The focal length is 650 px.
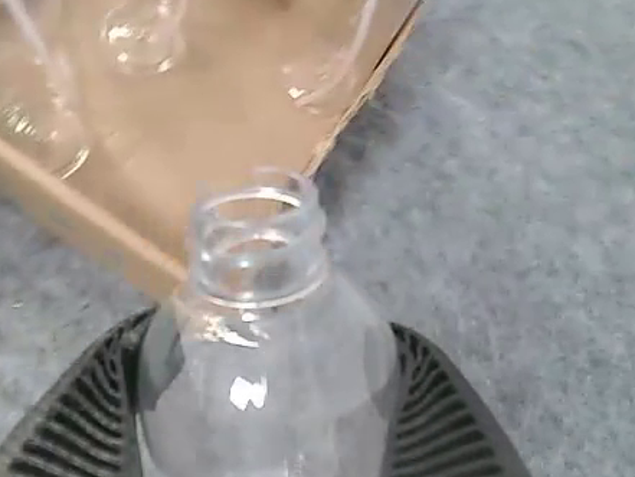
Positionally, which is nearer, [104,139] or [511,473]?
[511,473]

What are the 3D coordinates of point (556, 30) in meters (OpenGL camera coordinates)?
(0.150, 0.130, -0.411)

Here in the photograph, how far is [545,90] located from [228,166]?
20.0 centimetres

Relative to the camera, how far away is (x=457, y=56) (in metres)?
0.39

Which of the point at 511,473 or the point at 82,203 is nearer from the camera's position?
the point at 511,473

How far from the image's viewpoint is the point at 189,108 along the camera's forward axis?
338 mm

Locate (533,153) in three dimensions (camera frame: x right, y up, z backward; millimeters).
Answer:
(125, 49, -378)

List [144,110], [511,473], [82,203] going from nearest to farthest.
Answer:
[511,473], [82,203], [144,110]

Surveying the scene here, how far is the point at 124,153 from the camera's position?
0.32m

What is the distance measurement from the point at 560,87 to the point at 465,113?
0.07 meters

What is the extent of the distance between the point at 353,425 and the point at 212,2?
30.4cm

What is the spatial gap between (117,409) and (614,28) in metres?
0.42

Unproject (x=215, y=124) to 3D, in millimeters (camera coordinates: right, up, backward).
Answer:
(-54, 60, -338)

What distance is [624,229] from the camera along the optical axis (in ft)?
1.23

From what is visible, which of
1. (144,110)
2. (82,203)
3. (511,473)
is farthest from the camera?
(144,110)

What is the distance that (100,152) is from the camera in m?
0.32

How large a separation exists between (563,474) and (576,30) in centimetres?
26.7

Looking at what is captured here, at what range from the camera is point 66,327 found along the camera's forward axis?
278mm

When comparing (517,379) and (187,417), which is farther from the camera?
(517,379)

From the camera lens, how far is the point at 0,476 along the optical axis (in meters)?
0.09

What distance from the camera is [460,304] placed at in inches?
13.33

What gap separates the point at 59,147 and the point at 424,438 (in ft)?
0.81

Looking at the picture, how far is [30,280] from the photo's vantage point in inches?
11.01
